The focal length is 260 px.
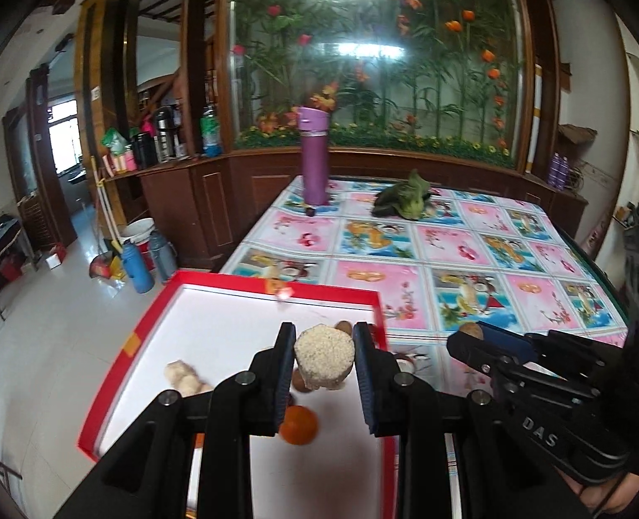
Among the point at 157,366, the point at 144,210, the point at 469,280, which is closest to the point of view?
the point at 157,366

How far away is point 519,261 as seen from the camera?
1.276 feet

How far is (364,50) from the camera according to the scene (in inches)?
39.70

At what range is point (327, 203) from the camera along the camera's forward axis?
59.2cm

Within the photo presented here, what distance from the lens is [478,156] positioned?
3.990 feet

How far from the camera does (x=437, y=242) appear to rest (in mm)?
443

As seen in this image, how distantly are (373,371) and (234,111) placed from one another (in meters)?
1.57

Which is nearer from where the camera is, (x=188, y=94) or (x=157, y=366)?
(x=157, y=366)

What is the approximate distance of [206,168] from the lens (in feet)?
4.31

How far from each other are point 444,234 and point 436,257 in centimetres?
9.5

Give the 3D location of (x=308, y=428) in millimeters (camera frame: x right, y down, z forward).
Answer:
(-9, 126, 162)

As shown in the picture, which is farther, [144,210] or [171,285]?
[144,210]

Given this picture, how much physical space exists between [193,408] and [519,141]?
71.05 inches

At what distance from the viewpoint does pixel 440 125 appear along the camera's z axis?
1205mm

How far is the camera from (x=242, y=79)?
1.16 metres

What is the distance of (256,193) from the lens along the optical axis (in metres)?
1.47

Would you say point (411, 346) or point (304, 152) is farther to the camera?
point (304, 152)

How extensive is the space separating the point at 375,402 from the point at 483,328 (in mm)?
131

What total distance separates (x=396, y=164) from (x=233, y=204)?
3.264 feet

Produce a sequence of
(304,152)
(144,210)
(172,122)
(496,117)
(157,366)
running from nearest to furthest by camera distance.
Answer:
(157,366)
(304,152)
(496,117)
(172,122)
(144,210)

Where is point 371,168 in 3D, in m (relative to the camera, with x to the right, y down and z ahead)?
(0.275, -0.485, 1.293)

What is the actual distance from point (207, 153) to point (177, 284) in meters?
1.29

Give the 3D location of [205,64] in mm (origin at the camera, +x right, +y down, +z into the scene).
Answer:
(-727, -1244, 1163)
